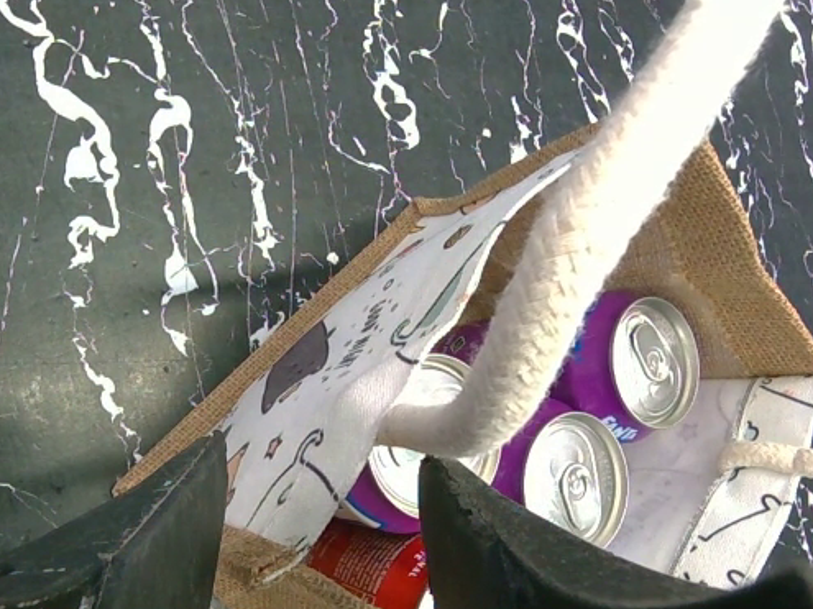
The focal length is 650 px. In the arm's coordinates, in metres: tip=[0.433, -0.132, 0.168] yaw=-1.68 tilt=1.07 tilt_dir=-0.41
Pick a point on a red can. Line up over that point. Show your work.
Red can: pixel (380, 567)
Where the gripper would land: (318, 457)
Offset right in the picture ≈ 0.050 m
Offset up in the picture ≈ -0.037 m
Picture right, in the arm's axes = (cos(yaw), sin(yaw)) = (cos(-1.68), sin(-1.68)) = (-0.109, -0.994)
Picture up, in the arm's axes = (-sin(yaw), cos(yaw)) = (0.994, -0.109)
Move = offset right · picture right + offset up · picture up = 0.050 · (-0.109, -0.994) + (-0.037) · (0.994, -0.109) = (-0.042, -0.046) m
Goal = tip + move = (0.433, -0.132) + (-0.042, -0.046) = (0.391, -0.178) m
Length of the move = √((-0.042)² + (-0.046)²) = 0.062 m
Lined up to begin with (within 0.02 m)? 0.062 ≥ 0.02, so no
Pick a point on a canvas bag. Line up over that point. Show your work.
Canvas bag: pixel (684, 263)
Where the gripper would land: (318, 457)
Offset right in the picture ≈ 0.163 m
Offset up in the picture ≈ 0.073 m
Picture right, in the arm's axes = (cos(yaw), sin(yaw)) = (cos(-1.68), sin(-1.68)) = (-0.109, -0.994)
Picture up, in the arm's axes = (-sin(yaw), cos(yaw)) = (0.994, -0.109)
Move = offset right · picture right + offset up · picture up = 0.163 · (-0.109, -0.994) + 0.073 · (0.994, -0.109) = (0.055, -0.170) m
Goal = tip + move = (0.433, -0.132) + (0.055, -0.170) = (0.488, -0.302) m
Length of the move = √(0.055² + (-0.170)²) = 0.179 m
Lined up to begin with (within 0.02 m)? 0.179 ≥ 0.02, so no
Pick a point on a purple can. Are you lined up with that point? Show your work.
Purple can: pixel (631, 366)
Where the gripper would land: (318, 457)
Offset right in the picture ≈ 0.153 m
Offset up in the picture ≈ 0.035 m
Picture right, in the arm's axes = (cos(yaw), sin(yaw)) = (cos(-1.68), sin(-1.68)) = (-0.109, -0.994)
Picture up, in the arm's axes = (-sin(yaw), cos(yaw)) = (0.994, -0.109)
Move = offset right · picture right + offset up · picture up = 0.153 · (-0.109, -0.994) + 0.035 · (0.994, -0.109) = (0.018, -0.156) m
Goal = tip + move = (0.433, -0.132) + (0.018, -0.156) = (0.451, -0.288) m
Length of the move = √(0.018² + (-0.156)²) = 0.157 m
Lined up (within 0.02 m)? 0.157 ≥ 0.02, so no
